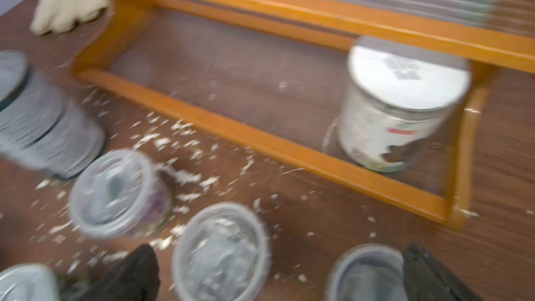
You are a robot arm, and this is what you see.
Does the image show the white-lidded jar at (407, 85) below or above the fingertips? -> above
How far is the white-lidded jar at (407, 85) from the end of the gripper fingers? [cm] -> 14.5 centimeters
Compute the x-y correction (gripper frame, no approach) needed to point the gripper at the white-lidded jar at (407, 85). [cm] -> right by 9.1 centimeters; up by 2.3 centimeters
